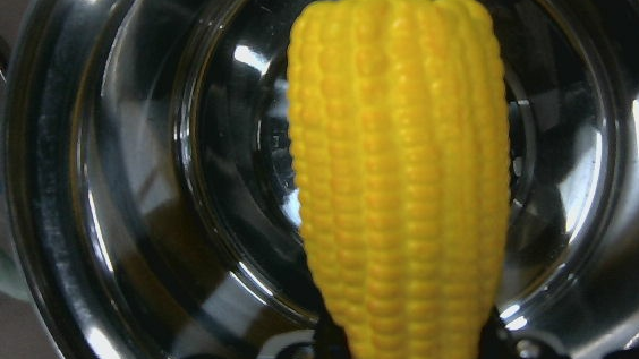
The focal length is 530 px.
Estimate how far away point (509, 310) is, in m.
0.228
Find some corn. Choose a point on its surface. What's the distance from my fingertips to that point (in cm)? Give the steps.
Where the fingertips would meet: at (404, 307), depth: about 16.0 cm
Corn: at (399, 122), depth: about 12.3 cm
Ahead = object depth - fingertip depth = 12.3 - 16.0 = -3.7 cm
Right of the fingertips: about -0.4 cm
Down from the fingertips: about -5.7 cm
Total distance = sqrt(ahead^2 + right^2 + down^2) = sqrt((-3.7)^2 + (-0.4)^2 + (-5.7)^2) = 6.8 cm
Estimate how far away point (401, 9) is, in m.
0.126
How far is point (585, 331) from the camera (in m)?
0.194
